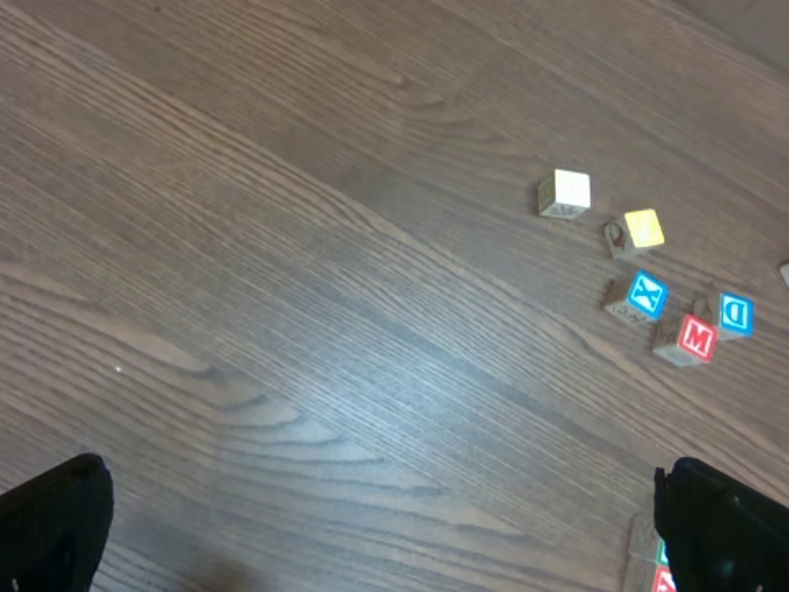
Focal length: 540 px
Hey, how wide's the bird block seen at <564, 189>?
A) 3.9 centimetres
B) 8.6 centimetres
A
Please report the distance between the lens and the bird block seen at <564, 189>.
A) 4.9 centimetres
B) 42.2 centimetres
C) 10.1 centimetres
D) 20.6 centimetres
B
